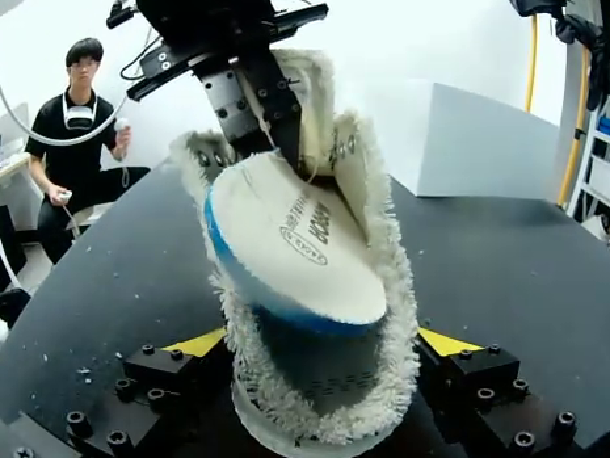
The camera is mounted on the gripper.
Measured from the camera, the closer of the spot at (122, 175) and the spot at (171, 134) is the spot at (122, 175).
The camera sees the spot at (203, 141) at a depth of 14.1 centimeters.
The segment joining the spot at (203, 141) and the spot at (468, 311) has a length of 19.1 centimeters.
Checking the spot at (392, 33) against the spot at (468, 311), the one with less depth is the spot at (468, 311).
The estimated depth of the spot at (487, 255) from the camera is 20.9 centimeters.
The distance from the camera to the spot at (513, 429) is 3.8 centimeters.
